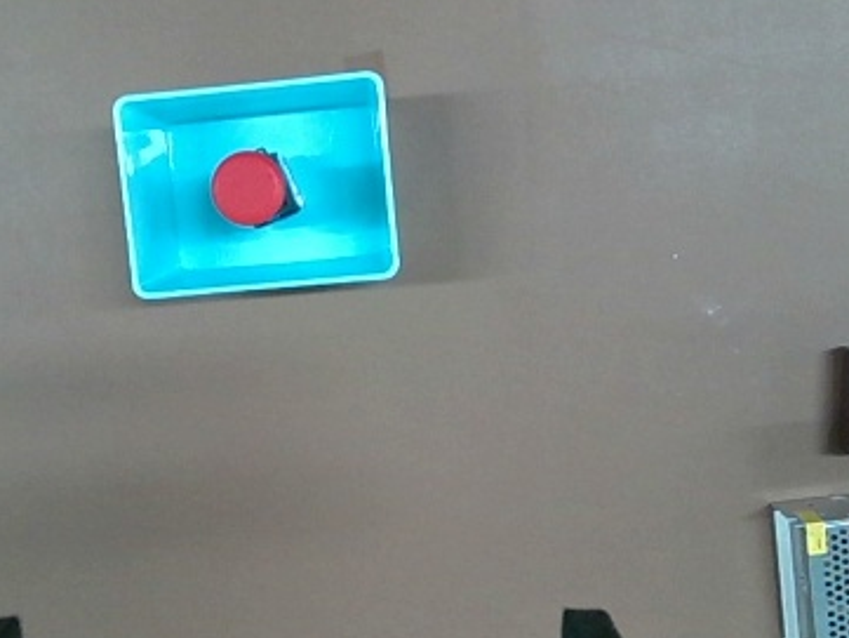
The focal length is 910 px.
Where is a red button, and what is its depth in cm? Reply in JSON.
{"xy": [250, 187], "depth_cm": 47.6}
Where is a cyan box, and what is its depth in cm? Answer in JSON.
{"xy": [139, 196], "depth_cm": 51.3}
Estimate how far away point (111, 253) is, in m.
0.57
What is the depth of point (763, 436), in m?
0.55
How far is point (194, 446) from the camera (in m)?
0.57
